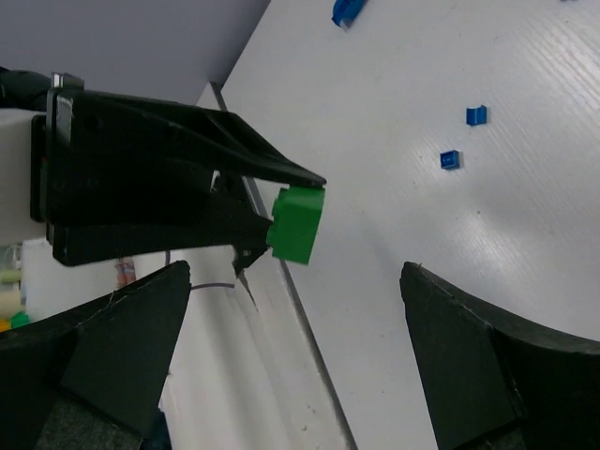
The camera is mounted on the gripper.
Of point (485,430) and point (153,314), the one with the larger depth is point (153,314).
The range from the camera to point (497,352) is 73 millimetres.
From the viewpoint, point (17,52) is farther than point (380,223) by approximately 155 millimetres.
From the viewpoint of this photo, point (502,154) is 336 millimetres away.
The real-world distance between point (380,223) and point (206,35) is approximately 503 millimetres.
In camera coordinates, point (206,35) has a depth of 677 millimetres.
